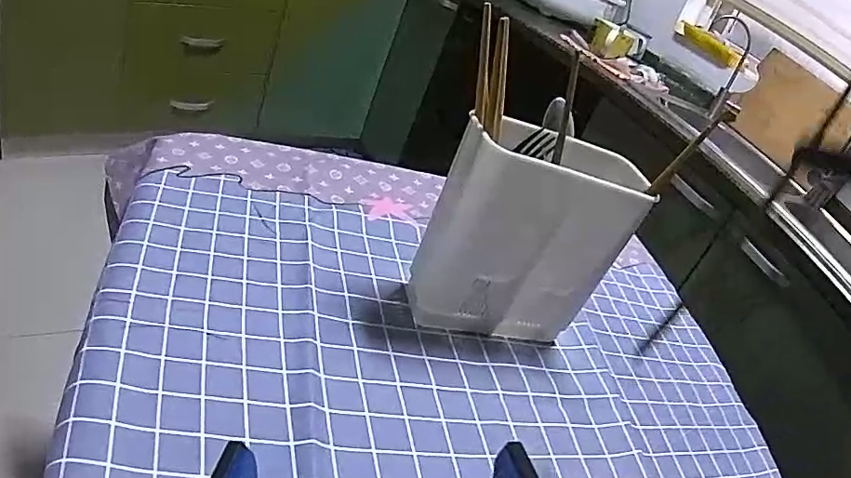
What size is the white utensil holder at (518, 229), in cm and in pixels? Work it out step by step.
True size ≈ 16.5 cm
Edges: (492, 335), (572, 137)
Apparent size = sqrt((572 - 492)^2 + (335 - 137)^2) = 214 px
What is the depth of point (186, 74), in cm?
160.0
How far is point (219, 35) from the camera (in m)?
1.54
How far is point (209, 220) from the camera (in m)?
0.45
